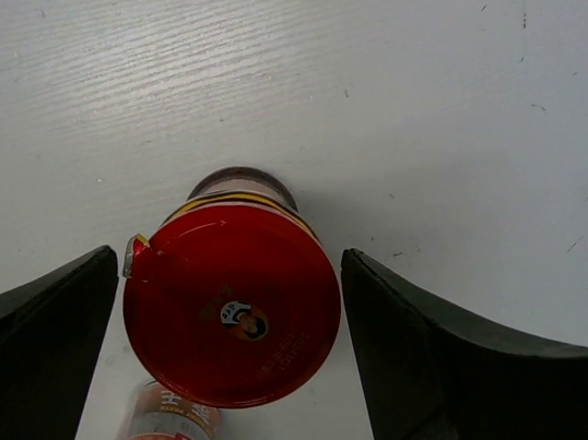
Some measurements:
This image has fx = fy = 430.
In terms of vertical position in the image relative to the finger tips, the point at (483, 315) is further down.
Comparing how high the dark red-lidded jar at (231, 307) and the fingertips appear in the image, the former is lower.
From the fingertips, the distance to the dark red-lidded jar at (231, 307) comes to 3 cm.
